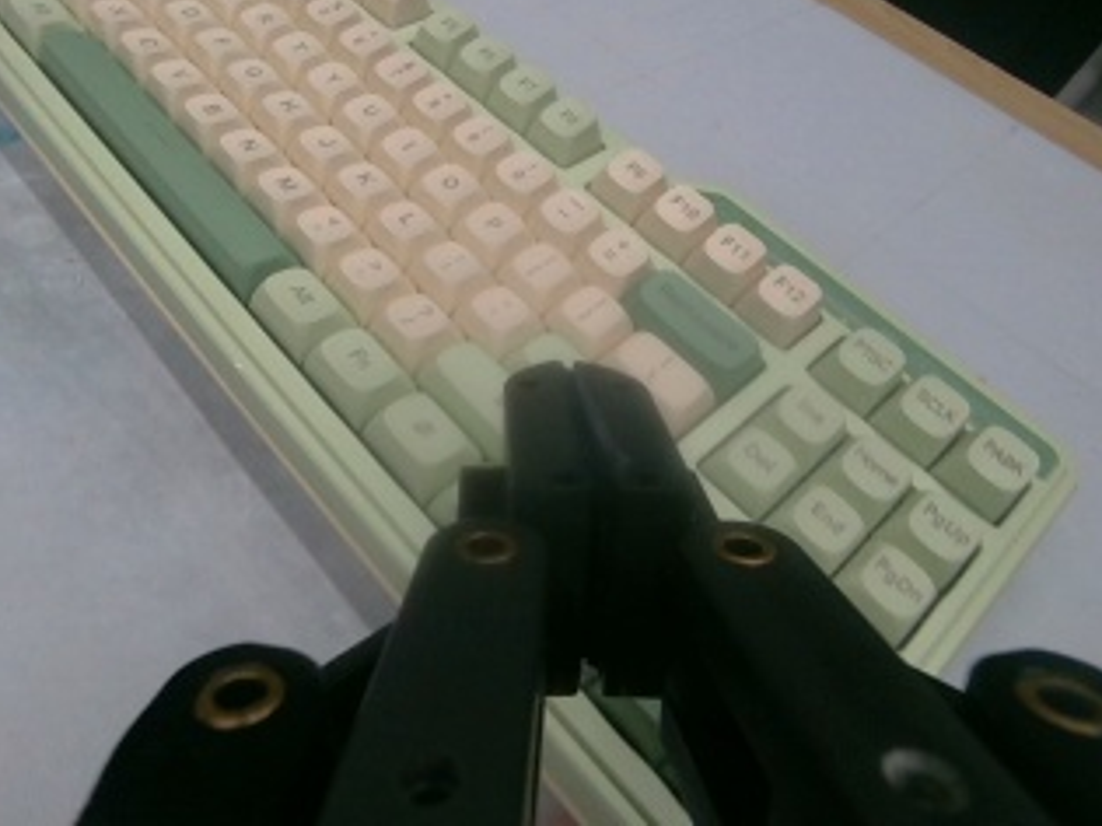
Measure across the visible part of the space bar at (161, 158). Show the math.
True span ≈ 1.7 cm
Edges: (137, 181), (184, 138)
Apparent span = √((184 − 137)² + (181 − 138)²) = 64 px
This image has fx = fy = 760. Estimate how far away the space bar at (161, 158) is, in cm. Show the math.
Distance from the camera = focal length × true span ÷ apparent span = 760 × 1.7 ÷ 64 = 20.2 cm
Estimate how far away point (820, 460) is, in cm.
18.1
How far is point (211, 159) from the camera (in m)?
0.211
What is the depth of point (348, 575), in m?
0.175
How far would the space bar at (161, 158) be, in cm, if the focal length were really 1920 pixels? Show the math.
Distance from the camera = focal length × true span ÷ apparent span = 1920 × 1.7 ÷ 64 = 51.0 cm
